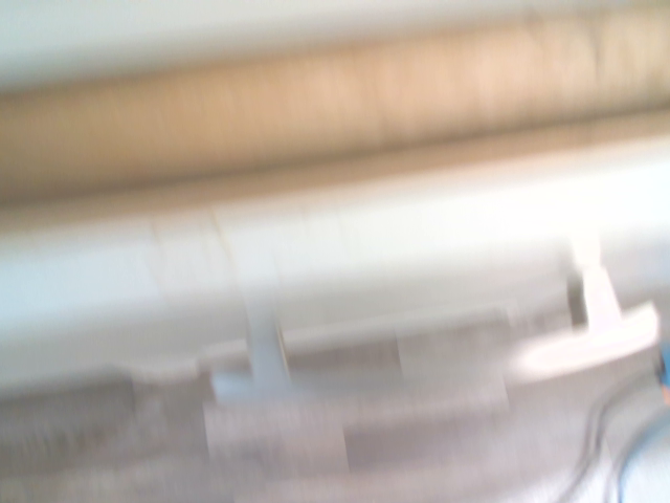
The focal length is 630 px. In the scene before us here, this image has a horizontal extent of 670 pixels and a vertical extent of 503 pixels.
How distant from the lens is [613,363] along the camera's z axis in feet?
3.064

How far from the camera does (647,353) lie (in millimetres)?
935

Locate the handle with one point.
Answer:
[579,351]

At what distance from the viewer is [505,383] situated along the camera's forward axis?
91.8cm
